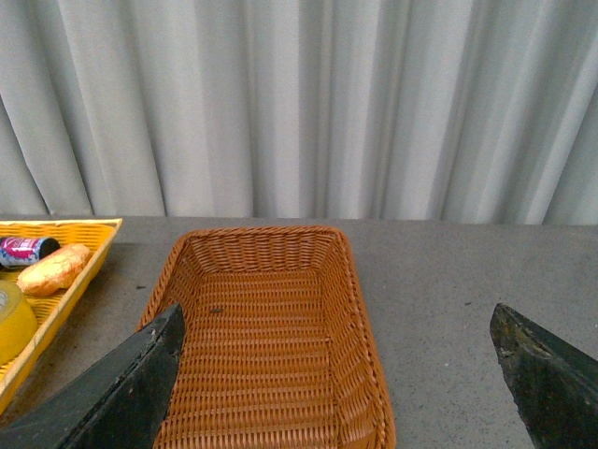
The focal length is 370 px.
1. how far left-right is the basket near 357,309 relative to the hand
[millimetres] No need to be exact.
right 54
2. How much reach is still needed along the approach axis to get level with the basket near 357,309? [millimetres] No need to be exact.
230
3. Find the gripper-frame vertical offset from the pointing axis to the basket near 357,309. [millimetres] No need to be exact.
down 207
